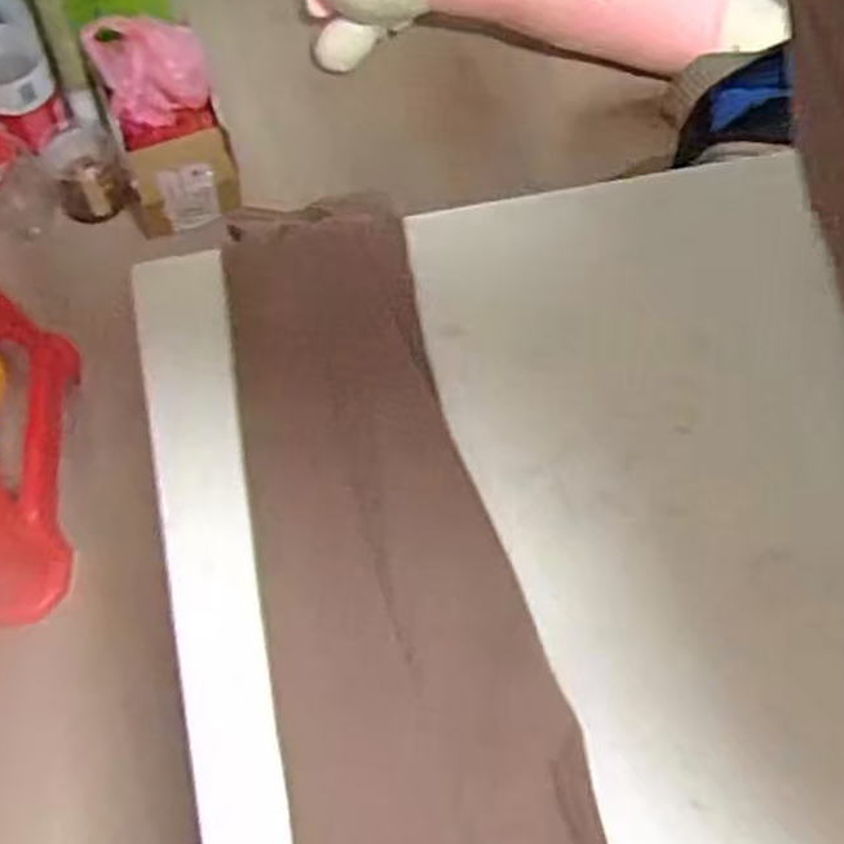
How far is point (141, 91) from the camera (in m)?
1.032
